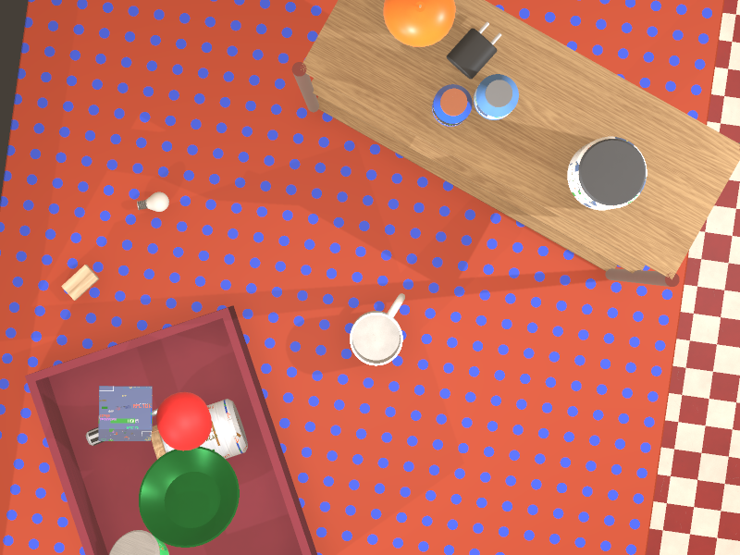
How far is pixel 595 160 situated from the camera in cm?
236.0

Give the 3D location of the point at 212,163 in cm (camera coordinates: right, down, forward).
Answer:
(-22.9, -16.6, 310.4)

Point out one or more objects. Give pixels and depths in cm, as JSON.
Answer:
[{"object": "block", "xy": [80, 282], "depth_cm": 308.9}, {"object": "jar", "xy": [607, 173], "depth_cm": 236.0}]

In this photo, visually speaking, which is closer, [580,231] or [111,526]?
[580,231]

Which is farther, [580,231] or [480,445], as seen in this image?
[480,445]

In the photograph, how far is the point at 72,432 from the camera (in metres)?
3.105

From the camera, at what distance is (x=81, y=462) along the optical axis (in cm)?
310.6

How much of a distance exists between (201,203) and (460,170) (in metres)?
0.485

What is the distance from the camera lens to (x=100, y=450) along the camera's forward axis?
10.190 ft

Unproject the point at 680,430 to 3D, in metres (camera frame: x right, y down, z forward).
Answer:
(0.548, 0.270, 3.768)

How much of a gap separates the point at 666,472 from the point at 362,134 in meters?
1.016

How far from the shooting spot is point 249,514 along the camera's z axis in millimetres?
3107

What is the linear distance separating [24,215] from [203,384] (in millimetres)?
358

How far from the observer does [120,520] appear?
3.107 metres

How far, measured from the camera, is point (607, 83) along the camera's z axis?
247.5 cm

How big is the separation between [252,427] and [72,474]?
26.8cm

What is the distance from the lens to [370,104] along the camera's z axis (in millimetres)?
2475

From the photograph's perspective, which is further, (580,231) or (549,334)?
(549,334)
